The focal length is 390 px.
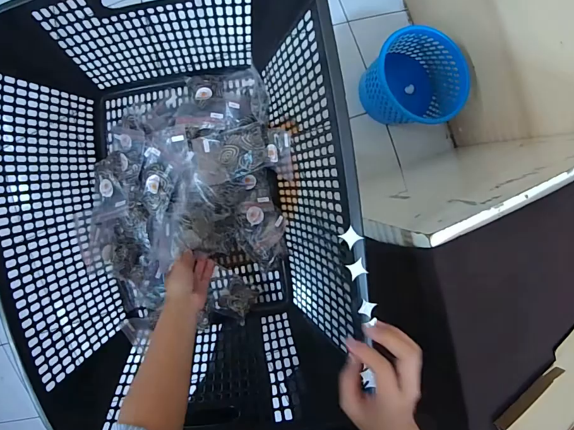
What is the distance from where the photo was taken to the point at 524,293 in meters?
0.43

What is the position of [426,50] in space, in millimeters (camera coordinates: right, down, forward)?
(384, -458, 965)

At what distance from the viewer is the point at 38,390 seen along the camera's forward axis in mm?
373

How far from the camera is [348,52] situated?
3.838 feet

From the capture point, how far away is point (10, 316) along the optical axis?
36.0 cm

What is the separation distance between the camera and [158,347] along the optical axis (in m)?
0.39

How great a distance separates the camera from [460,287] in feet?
1.33

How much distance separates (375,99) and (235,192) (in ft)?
1.94

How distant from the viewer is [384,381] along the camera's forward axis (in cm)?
28.9

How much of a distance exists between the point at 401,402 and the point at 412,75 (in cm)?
110.7

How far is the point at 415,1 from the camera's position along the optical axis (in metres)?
1.08

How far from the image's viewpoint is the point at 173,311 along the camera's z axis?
1.468ft

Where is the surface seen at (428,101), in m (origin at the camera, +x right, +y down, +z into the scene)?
(0.441, -0.354, 1.127)

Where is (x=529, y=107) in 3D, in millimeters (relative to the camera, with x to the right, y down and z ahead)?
(603, -261, 808)
